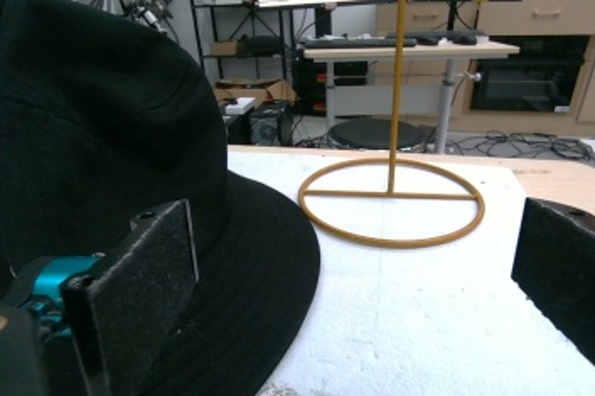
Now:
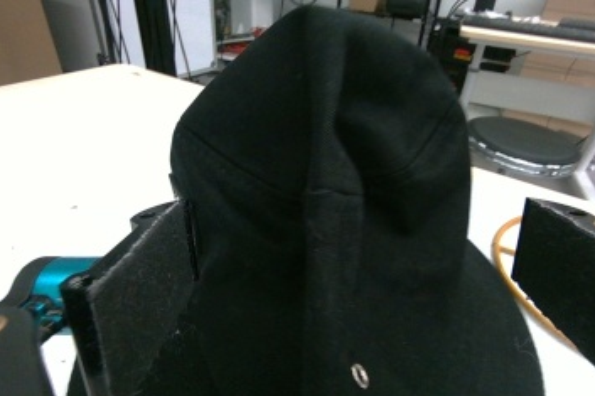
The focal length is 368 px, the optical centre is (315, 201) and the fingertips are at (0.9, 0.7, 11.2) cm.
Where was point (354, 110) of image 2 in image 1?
[84, 73]
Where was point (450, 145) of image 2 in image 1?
[192, 95]
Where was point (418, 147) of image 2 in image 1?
[162, 100]
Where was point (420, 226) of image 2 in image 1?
[179, 162]
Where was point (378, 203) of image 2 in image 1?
[129, 146]
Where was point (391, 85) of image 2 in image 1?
[118, 52]
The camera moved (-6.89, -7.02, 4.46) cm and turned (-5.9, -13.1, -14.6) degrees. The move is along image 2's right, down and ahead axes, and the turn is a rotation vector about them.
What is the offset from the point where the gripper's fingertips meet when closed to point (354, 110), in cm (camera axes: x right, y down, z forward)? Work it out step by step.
In image 1: (84, 73)
Lens distortion: small
Without the rotation = (84, 73) rotated by (5.9, 13.1, 14.6) degrees = (220, 2)
Disparity in x = 220 - 354 = -134 px
Pixels from centre = 220 - 315 = -95 px
Depth = (focal length · move right - pixels from centre · move ahead) / disparity = (368 · (-6.89) - (-95) · 4.46) / (-134) = (-2535.52 - (-423.7)) / (-134) = -2111.82 / (-134) = 15.8 cm
Right of the camera = (x - centre x) · depth / focal length = (354 - 315) · 15.8 / 368 = 1.7 cm
Down from the camera = (y - centre y) · depth / focal length = (110 - 201) · 15.8 / 368 = -3.9 cm
From the fingertips = (right, down, depth) - fingertips = (1.7, -3.9, 15.8) - (0.9, 0.7, 11.2) = (0.8, -4.6, 4.6) cm
Would closing now pinch that exact spot? no
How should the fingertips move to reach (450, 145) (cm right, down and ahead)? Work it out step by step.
In image 1: (192, 95)
Lens distortion: small
Without the rotation = (192, 95) rotated by (5.9, 13.1, 14.6) degrees = (311, 41)
Disparity in x = 311 - 450 = -139 px
Pixels from centre = 311 - 315 = -4 px
Depth = (focal length · move right - pixels from centre · move ahead) / disparity = (368 · (-6.89) - (-4) · 4.46) / (-139) = (-2535.52 - (-17.84)) / (-139) = -2517.68 / (-139) = 18.1 cm
Right of the camera = (x - centre x) · depth / focal length = (450 - 315) · 18.1 / 368 = 6.6 cm
Down from the camera = (y - centre y) · depth / focal length = (145 - 201) · 18.1 / 368 = -2.8 cm
From the fingertips = (right, down, depth) - fingertips = (6.6, -2.8, 18.1) - (0.9, 0.7, 11.2) = (5.7, -3.5, 6.9) cm
Would closing now pinch that exact spot? no
